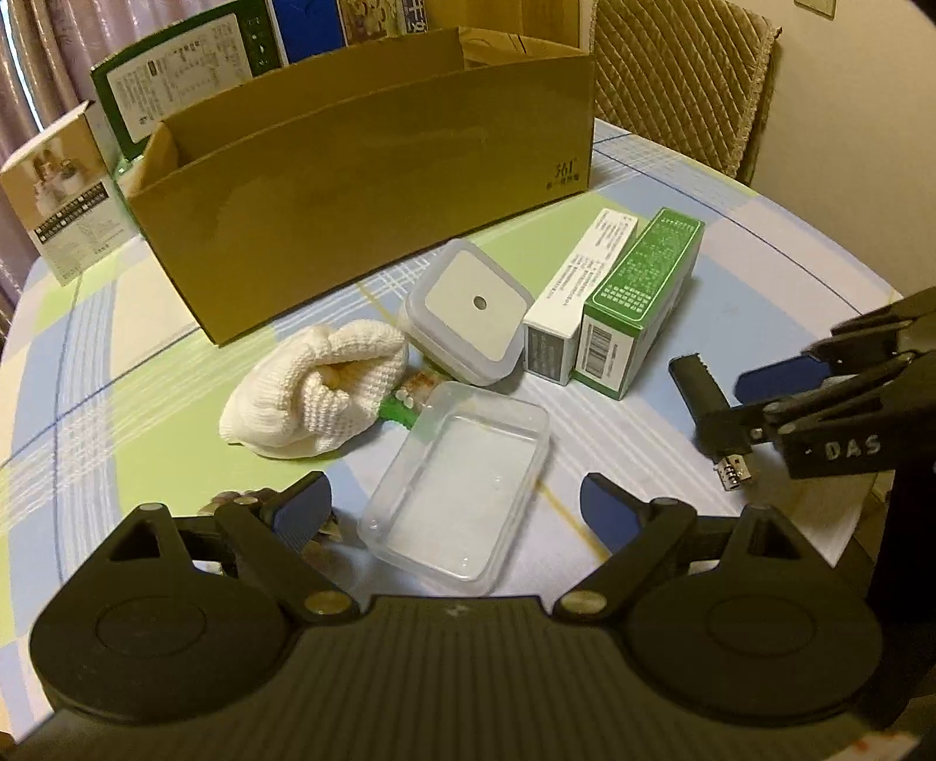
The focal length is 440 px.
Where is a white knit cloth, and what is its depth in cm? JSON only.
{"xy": [316, 393], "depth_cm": 18.6}
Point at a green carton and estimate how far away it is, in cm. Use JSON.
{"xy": [644, 293], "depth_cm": 19.1}
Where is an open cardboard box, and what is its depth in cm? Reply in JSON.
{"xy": [363, 164], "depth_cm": 23.8}
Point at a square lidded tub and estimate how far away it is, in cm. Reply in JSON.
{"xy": [468, 305], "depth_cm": 21.8}
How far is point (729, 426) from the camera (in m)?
0.171
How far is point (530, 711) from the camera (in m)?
0.040
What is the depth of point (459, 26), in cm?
64.5
